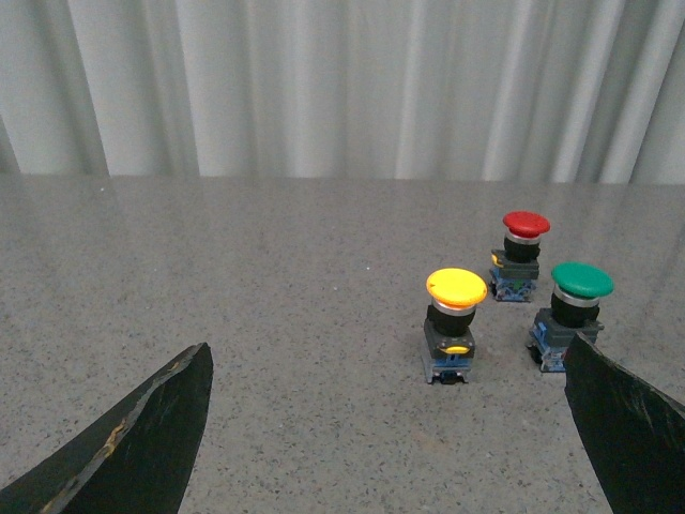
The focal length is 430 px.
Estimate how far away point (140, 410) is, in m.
0.073
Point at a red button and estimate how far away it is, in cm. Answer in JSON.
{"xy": [524, 224], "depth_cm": 35.6}
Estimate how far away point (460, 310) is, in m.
0.268
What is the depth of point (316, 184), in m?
0.675
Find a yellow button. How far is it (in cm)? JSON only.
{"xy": [457, 288], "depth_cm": 27.3}
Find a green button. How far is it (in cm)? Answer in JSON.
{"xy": [579, 278], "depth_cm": 28.6}
